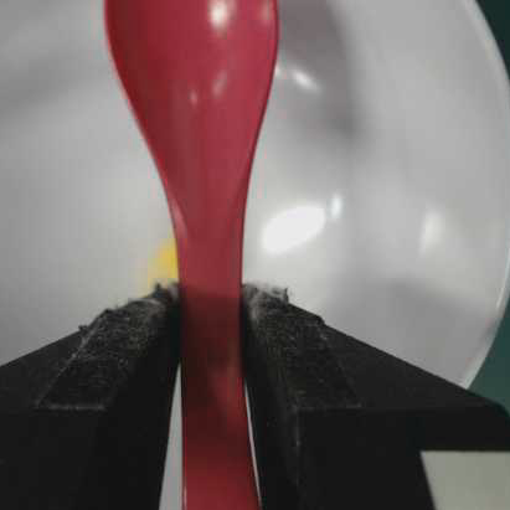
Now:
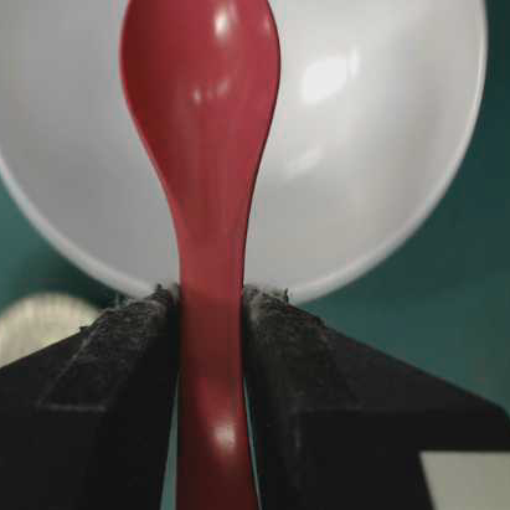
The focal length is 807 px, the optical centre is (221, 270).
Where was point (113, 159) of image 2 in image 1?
[27, 312]
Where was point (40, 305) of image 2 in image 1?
out of view
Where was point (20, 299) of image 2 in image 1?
out of view
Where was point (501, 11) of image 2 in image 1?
out of view
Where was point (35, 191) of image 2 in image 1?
out of view
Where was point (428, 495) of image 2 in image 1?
on the gripper
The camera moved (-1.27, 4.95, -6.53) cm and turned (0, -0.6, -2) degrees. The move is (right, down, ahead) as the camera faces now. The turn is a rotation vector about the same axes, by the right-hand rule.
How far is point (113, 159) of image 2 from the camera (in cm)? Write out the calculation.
In image 1: (27, 312)
Lens distortion: small
Corrected for the turn = (27, 312) rotated by (0, 0.6, 2) degrees = (35, 305)
Parallax in y = 305 - 159 = 146 px
Pixels from centre = 305 - 270 = 35 px
Depth = (focal length × move down - pixels from centre × move ahead) / parallax = (807 × 4.95 - 35 × (-6.53)) / 146 = (3994.65 - (-228.55)) / 146 = 4223.2 / 146 = 28.9 cm
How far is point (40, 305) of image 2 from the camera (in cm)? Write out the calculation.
In image 1: out of view, so can't triangulate
Depth ≈ 31.8 cm
